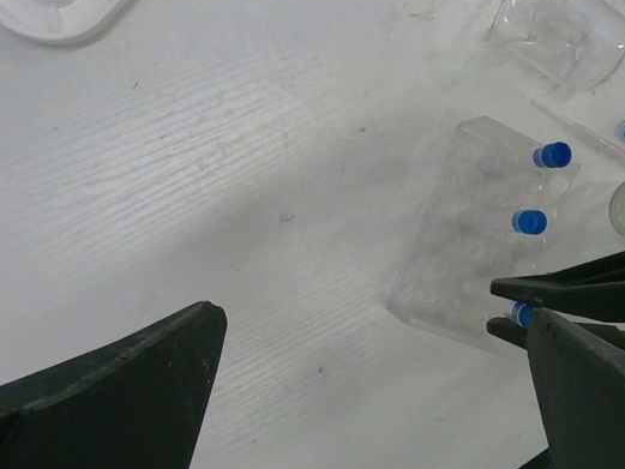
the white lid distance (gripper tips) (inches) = 9.8
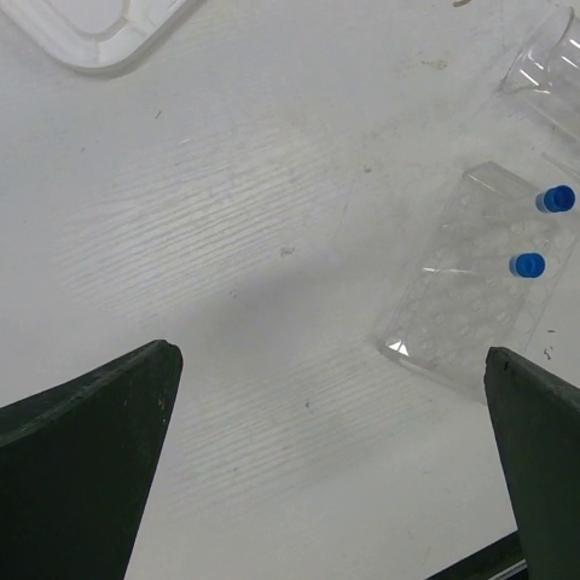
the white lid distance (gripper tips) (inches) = 10.1
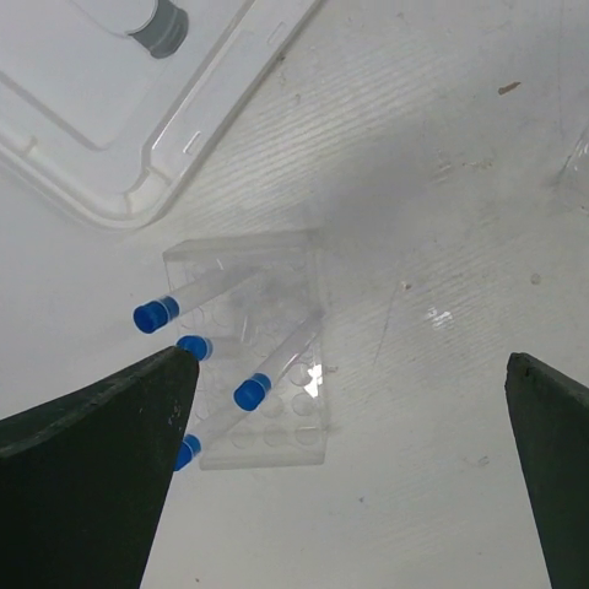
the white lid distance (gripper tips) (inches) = 9.1
